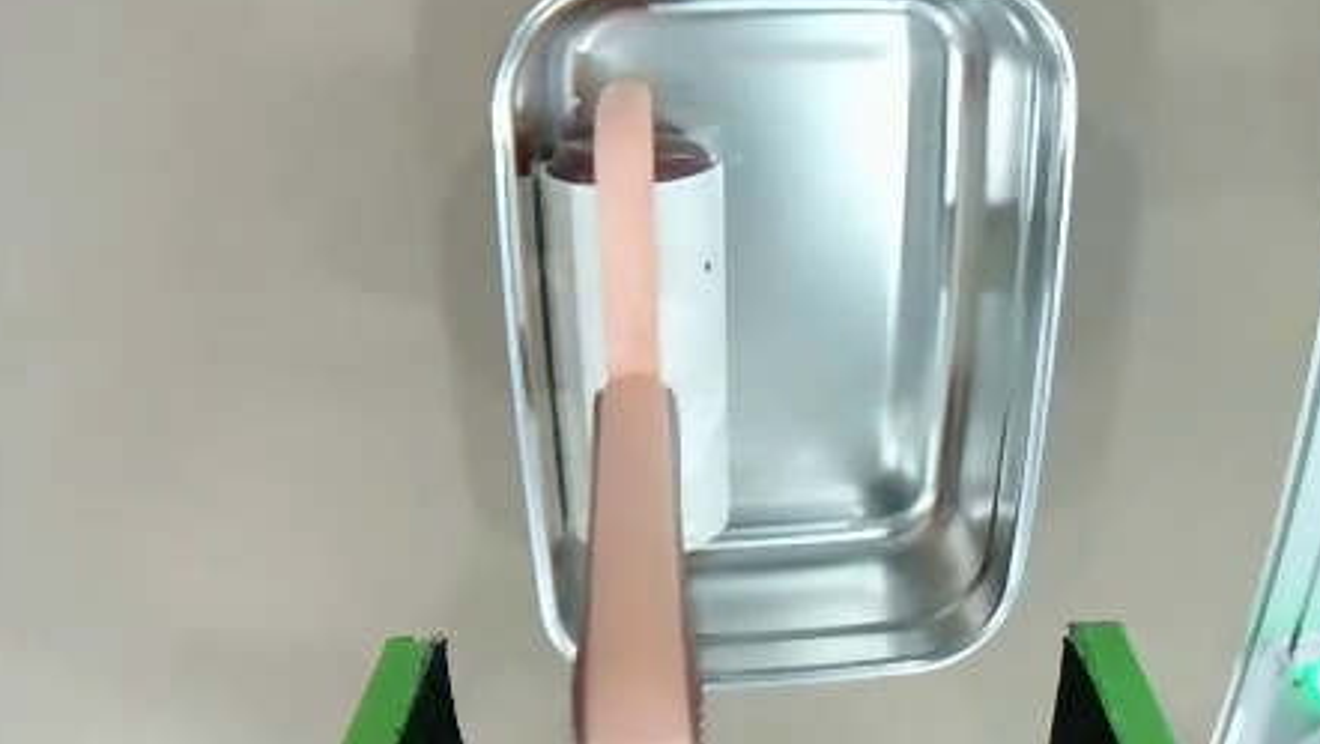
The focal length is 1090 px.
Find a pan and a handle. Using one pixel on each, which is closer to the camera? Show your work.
Pan: at (1013, 312), depth ~ 26.9 cm
Handle: at (631, 581), depth ~ 16.7 cm
Compare the depths: 16.7 < 26.9
Closer to the camera: handle
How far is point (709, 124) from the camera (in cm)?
28.1
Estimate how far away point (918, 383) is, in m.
0.316
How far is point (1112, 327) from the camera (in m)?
0.317
